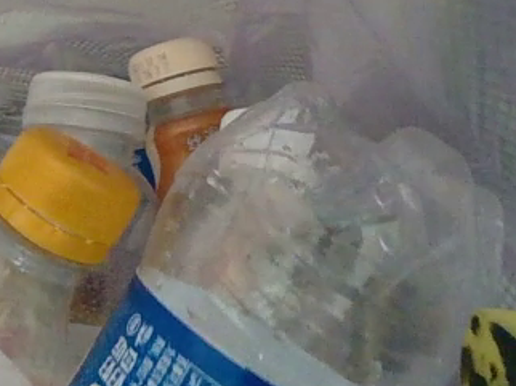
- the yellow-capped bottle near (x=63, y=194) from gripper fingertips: 2in.
